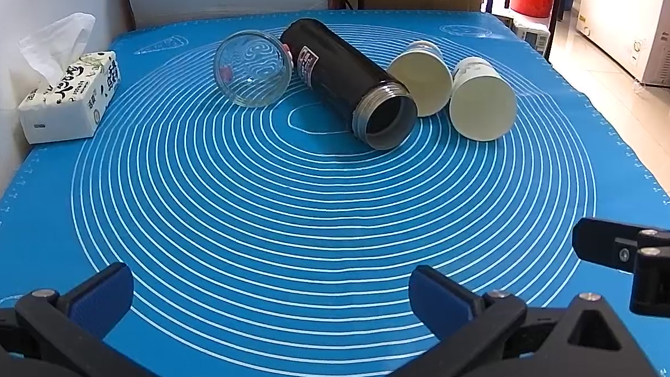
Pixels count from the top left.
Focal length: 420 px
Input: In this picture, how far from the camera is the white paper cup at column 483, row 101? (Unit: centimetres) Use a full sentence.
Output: The white paper cup at column 483, row 101 lies at roughly 35 cm from the camera.
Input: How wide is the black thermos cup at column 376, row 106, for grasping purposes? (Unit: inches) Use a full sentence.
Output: In reality, the black thermos cup at column 376, row 106 is 2 in wide.
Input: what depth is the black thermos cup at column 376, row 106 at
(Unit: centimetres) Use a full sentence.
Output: The distance from the camera to the black thermos cup at column 376, row 106 is 34 cm.
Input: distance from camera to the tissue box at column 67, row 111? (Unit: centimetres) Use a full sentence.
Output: In camera coordinates, the tissue box at column 67, row 111 has a depth of 41 cm.
